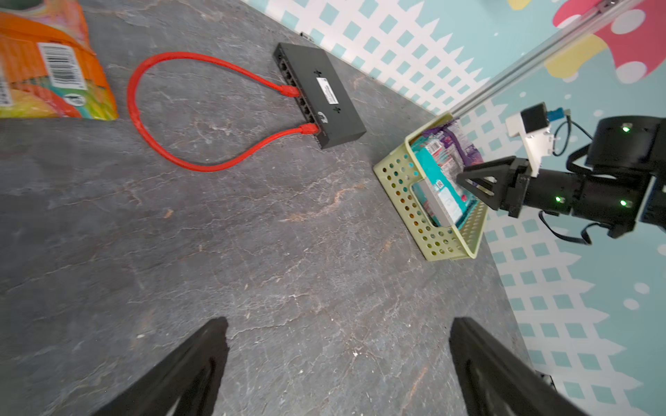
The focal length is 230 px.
Query: How big is the gap between the gripper tips and the basket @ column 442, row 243, in cm? Format: JSON
Result: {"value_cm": 34.3}
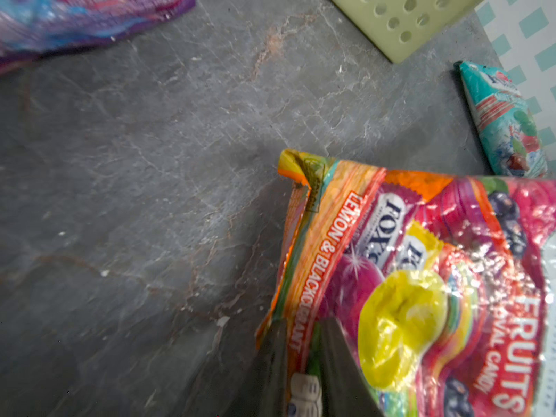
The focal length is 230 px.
Query: How big is the gap between the gripper tips and the fruit bag @ column 462, row 293, in cm? Format: JSON
Result: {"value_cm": 6.4}
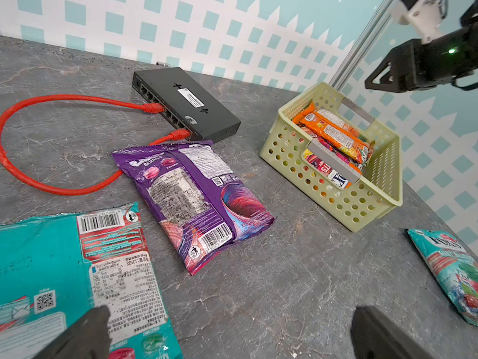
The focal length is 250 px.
Query: How big is the gap between the gripper tips and the basket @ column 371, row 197, in cm? Format: JSON
Result: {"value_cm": 32.9}
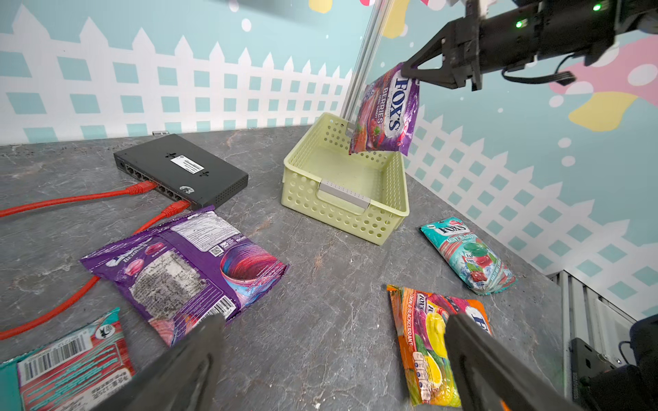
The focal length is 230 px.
Query: How big is the gap between the gripper tips and the purple bag @ column 188, row 270, in cm? Format: JSON
Result: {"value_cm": 21.7}
